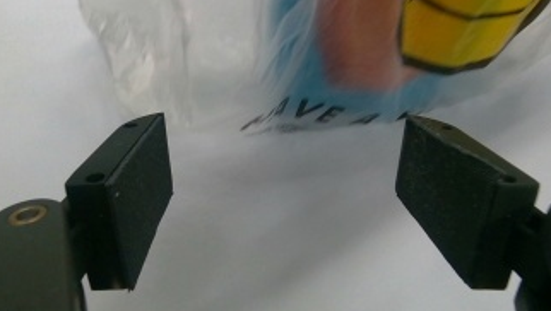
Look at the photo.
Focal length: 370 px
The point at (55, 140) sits 0.201 m from the camera.
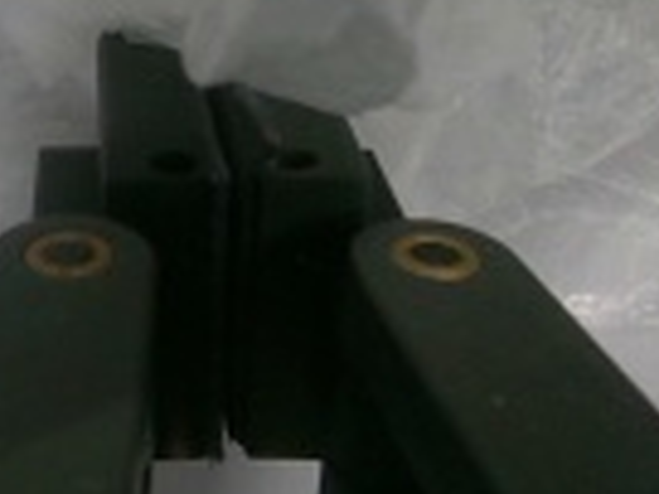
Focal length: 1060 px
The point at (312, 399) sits 0.092 m from the camera.
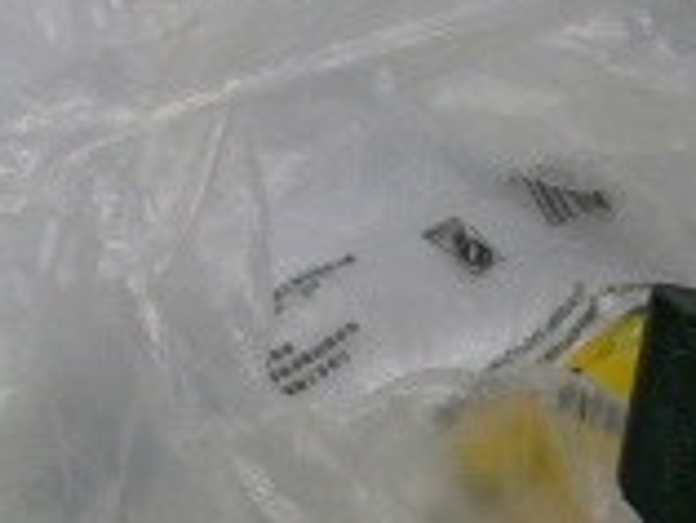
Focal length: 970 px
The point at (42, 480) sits 0.199 m from the camera.
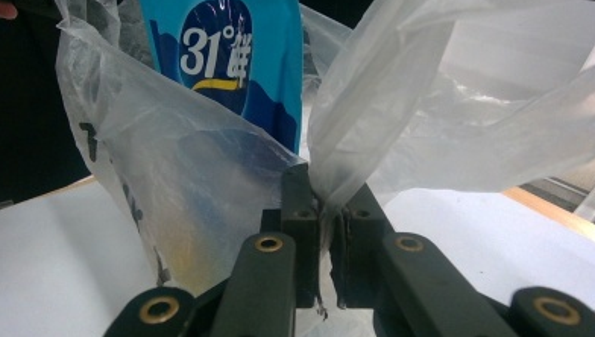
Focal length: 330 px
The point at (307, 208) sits 0.085 m from the camera.
